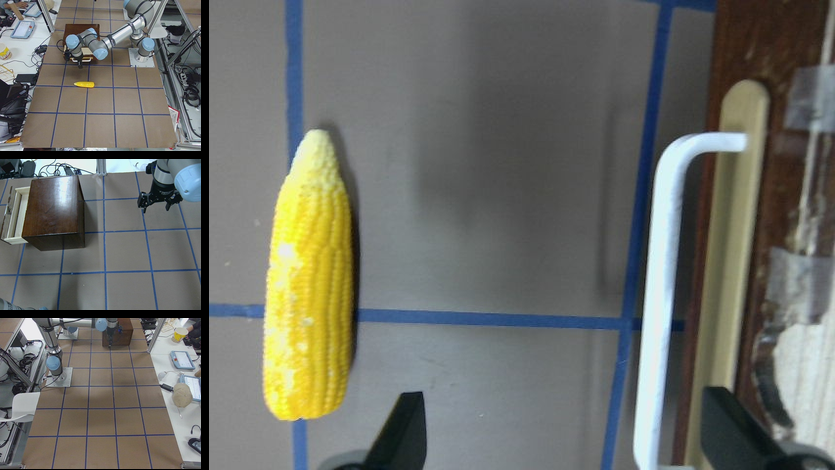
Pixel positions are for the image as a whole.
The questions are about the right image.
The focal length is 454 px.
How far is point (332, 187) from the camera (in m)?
0.275
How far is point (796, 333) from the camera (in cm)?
16.8
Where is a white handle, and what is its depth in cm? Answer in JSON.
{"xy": [664, 295], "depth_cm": 19.3}
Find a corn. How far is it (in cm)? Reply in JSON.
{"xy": [306, 295], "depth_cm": 27.4}
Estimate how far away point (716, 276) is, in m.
0.203
